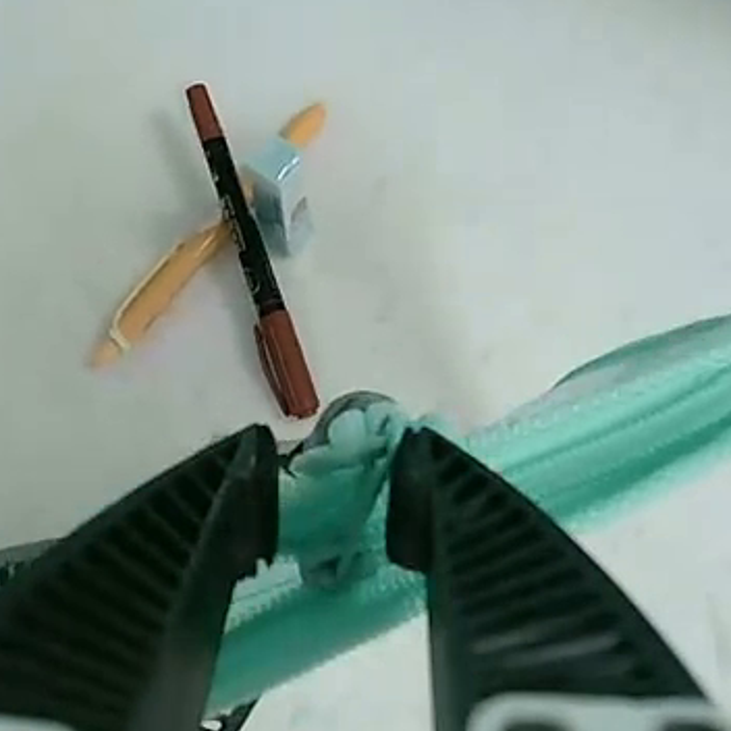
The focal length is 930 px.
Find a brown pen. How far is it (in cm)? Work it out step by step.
Pixel: (277, 341)
Endpoints: (192, 88), (302, 417)
Apparent size = sqrt((302 - 192)^2 + (417 - 88)^2) = 347 px
Real size ≈ 13.3 cm
Distance from the camera = focal length * real size / apparent size = 930 * 13.3 / 347 = 35.6 cm
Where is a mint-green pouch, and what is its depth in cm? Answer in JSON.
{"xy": [563, 451], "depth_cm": 16.9}
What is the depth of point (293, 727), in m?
0.309
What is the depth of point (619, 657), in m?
0.088
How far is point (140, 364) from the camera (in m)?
0.347
